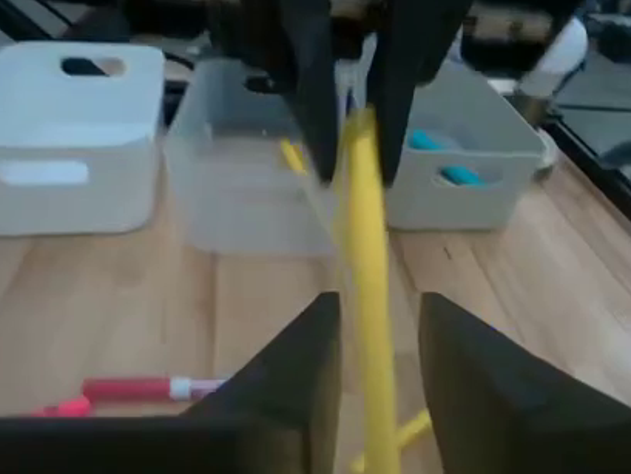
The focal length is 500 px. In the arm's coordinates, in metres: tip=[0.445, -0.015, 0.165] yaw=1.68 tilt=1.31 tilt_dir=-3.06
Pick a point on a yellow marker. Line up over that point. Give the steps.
Yellow marker: pixel (417, 426)
Where the gripper would land: (370, 371)
Offset right in the image ≈ 0.053 m
Offset up in the image ≈ 0.084 m (measured in the arm's xy plane; from this camera angle, the point appears below the landing spot)
Image right, in the arm's axes = (cos(yaw), sin(yaw)) = (cos(1.68), sin(1.68)) = (-0.109, 0.994)
Image up, in the arm's axes = (-sin(yaw), cos(yaw)) = (-0.994, -0.109)
Move = offset right × image right + offset up × image up = 0.053 × (-0.109, 0.994) + 0.084 × (-0.994, -0.109) = (-0.089, 0.044) m
New position = tip + move = (0.445, -0.015) + (-0.089, 0.044) = (0.356, 0.029) m
Distance to move = √((-0.089)² + 0.044²) = 0.099 m
Lined up to begin with (within 0.02 m)? 0.099 ≥ 0.02, so no
